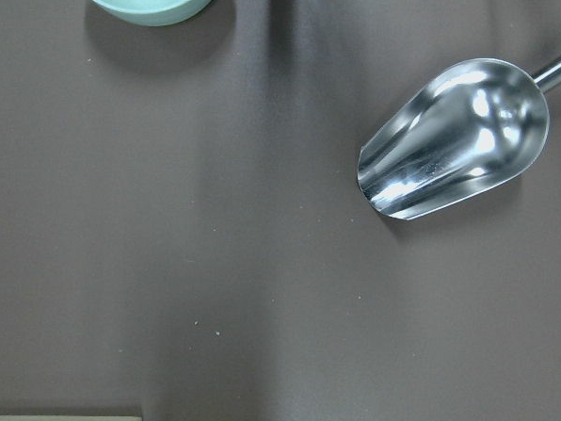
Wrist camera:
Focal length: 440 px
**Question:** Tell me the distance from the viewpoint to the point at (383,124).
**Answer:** 0.369 metres.

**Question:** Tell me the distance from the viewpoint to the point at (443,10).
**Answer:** 0.381 metres.

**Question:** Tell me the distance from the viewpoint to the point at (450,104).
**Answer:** 0.340 metres.

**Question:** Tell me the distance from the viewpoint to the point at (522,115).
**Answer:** 0.328 metres.

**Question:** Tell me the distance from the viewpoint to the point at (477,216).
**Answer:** 0.357 metres.

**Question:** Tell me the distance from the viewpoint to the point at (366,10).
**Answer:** 0.383 metres.

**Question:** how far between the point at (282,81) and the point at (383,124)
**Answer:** 0.094 metres.

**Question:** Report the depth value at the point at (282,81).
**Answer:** 0.377 metres.

